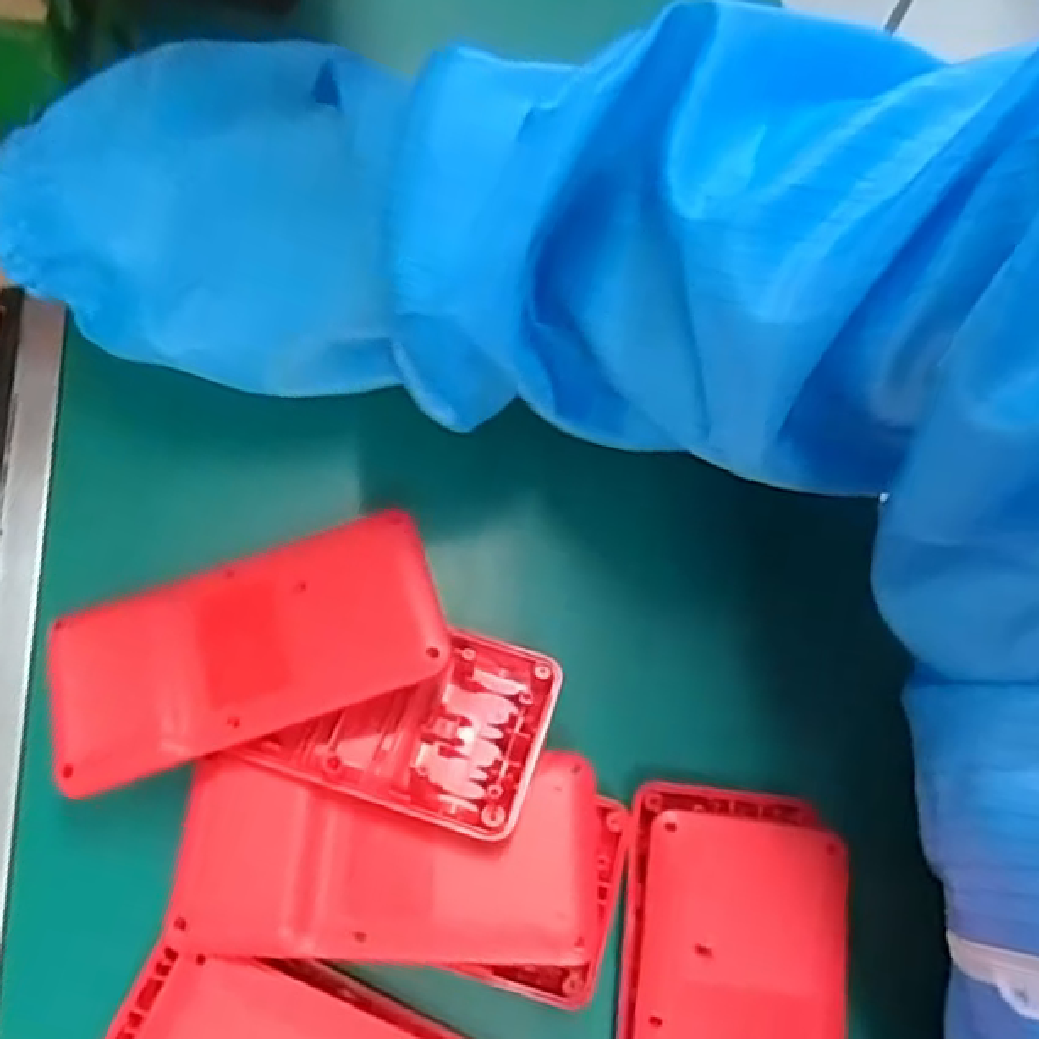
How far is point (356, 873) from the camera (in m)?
0.276
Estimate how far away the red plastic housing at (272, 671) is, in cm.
29.6
